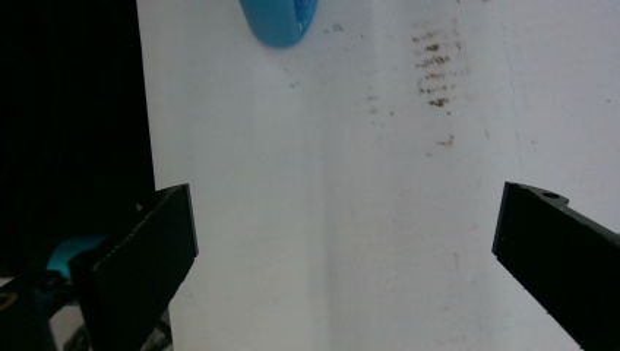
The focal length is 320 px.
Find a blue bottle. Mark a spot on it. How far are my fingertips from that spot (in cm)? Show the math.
Where the fingertips would meet: pixel (334, 199), depth ≈ 11.2 cm
Blue bottle: pixel (278, 18), depth ≈ 21.5 cm
Forward = object depth − fingertip depth = 21.5 − 11.2 = 10.3 cm
Right of the fingertips ≈ -3.0 cm
Down from the fingertips ≈ -11.6 cm
Straight-line distance = √(forward² + right² + down²) = √(10.3² + (-3.0)² + (-11.6)²) = 15.8 cm
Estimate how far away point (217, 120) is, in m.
0.263
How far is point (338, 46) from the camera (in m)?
0.262
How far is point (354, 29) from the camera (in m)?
0.262
